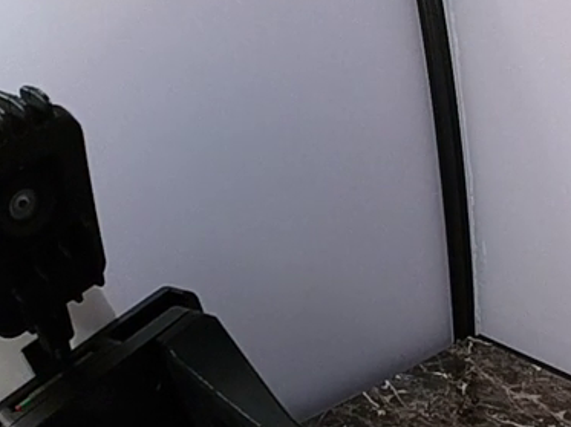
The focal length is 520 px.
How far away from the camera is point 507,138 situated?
0.728 meters

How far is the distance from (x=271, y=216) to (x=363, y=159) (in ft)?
0.553

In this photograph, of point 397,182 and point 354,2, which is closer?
point 354,2

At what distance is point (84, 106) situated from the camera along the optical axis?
0.576 m

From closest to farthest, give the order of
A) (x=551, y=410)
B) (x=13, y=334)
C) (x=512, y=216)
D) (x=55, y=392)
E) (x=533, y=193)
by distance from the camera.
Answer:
(x=13, y=334), (x=55, y=392), (x=551, y=410), (x=533, y=193), (x=512, y=216)

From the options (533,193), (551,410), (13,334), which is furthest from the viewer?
(533,193)

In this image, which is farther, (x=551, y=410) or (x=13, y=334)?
(x=551, y=410)

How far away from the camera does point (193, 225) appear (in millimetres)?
661

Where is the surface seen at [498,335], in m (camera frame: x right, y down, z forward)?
(0.365, 0.208, 0.833)

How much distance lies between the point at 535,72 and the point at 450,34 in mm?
176

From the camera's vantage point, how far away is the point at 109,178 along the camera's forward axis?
23.78 inches

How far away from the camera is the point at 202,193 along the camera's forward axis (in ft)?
2.169

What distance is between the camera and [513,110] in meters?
0.704

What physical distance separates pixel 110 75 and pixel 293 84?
24.4 cm

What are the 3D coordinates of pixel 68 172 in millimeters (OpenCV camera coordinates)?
(-49, -10, 112)

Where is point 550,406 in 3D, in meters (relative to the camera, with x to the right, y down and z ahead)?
(0.359, 0.258, 0.614)

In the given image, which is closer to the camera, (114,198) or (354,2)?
(114,198)

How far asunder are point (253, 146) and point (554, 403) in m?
0.540

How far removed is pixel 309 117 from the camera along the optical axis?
0.718 meters

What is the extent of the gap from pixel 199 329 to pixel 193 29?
548mm

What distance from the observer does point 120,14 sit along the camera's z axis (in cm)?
57.9

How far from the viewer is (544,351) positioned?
2.425 ft

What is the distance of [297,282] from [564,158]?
0.413 metres
